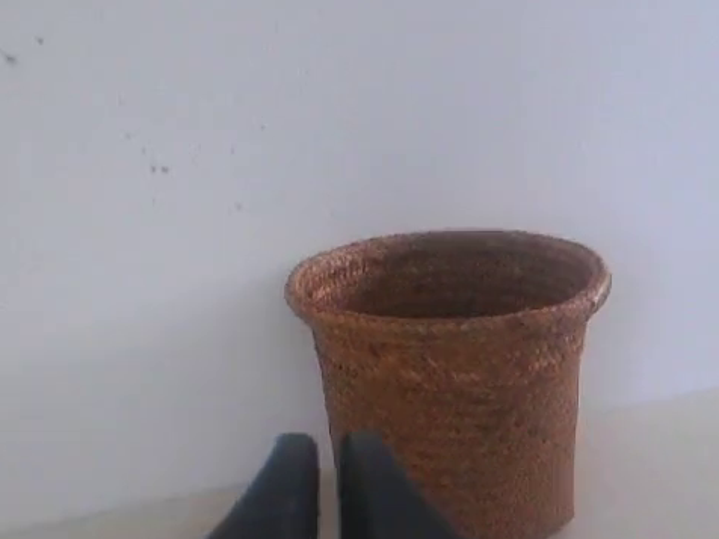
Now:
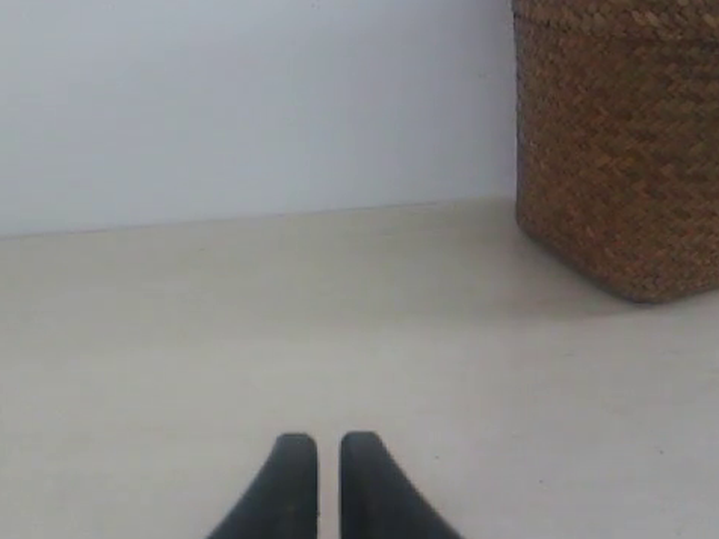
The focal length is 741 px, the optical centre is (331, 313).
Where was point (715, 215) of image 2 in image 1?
[488, 511]
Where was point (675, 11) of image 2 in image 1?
[430, 370]
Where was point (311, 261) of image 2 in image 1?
out of view
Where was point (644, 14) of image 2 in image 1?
[408, 372]
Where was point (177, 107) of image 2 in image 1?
[17, 420]
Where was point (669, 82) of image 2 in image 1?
[435, 418]
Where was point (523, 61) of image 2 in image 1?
[326, 385]
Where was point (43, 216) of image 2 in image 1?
out of view
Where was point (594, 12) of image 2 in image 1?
[373, 367]
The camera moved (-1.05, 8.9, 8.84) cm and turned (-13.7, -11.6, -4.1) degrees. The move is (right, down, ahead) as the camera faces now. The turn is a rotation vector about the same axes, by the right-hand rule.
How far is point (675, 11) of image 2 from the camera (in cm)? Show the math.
Match in image 1: (430, 370)
Lens distortion: small
Without the rotation = (430, 370) rotated by (13.7, 11.6, 4.1) degrees = (593, 203)
Parallax in y = 203 - 11 = 192 px
Pixels from centre = 203 - 313 = -110 px
Depth = (focal length × move down - pixels from centre × move ahead) / parallax = (741 × 8.9 - (-110) × 8.84) / 192 = (6594.9 - (-972.4)) / 192 = 7567.3 / 192 = 39.4 cm
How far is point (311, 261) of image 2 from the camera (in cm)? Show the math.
Match in image 1: out of view, so can't triangulate
Depth ≈ 61.3 cm
